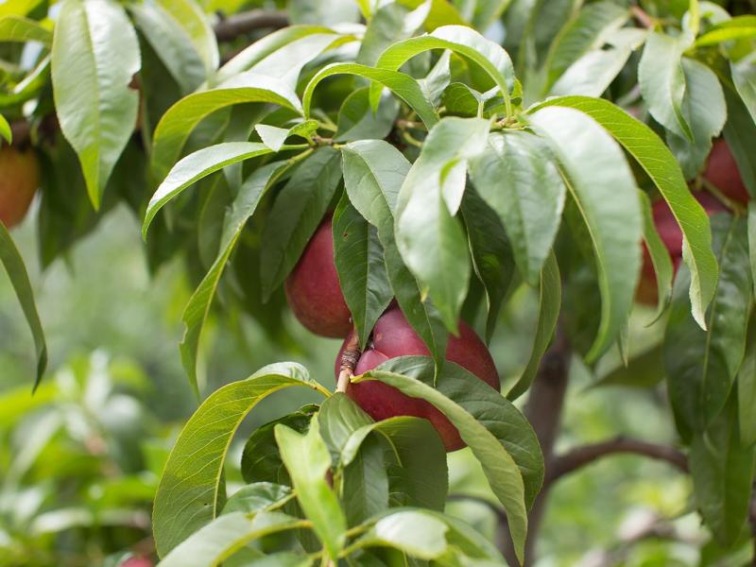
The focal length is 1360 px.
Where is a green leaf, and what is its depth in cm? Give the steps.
Location: (599, 211)
Edge pixels: (575, 111), (616, 337)
Span in the image = √((616 − 575)² + (337 − 111)²) = 230 px
Physical span ≈ 9.0 cm
Distance = focal length × physical span ÷ span in the image = 1360 × 9.0 ÷ 230 = 53.2 cm
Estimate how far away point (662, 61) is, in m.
0.735
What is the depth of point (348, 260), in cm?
67.2
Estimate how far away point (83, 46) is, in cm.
75.9
